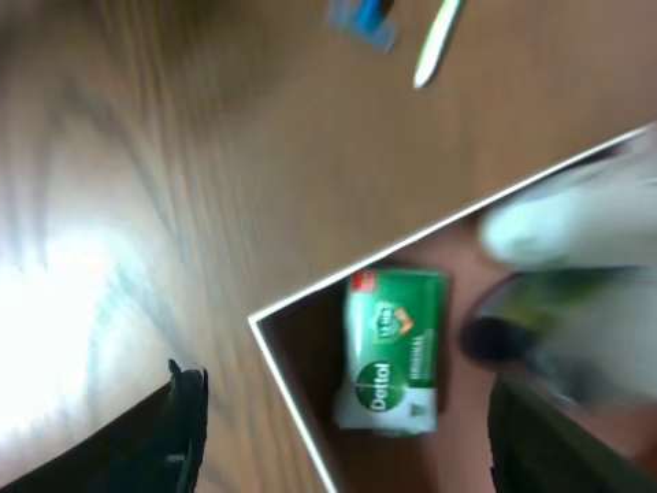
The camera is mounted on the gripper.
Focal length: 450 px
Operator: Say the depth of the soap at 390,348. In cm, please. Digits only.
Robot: 23.3
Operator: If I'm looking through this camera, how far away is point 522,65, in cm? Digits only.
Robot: 28.2
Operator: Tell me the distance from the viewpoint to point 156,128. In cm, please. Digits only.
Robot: 26.3
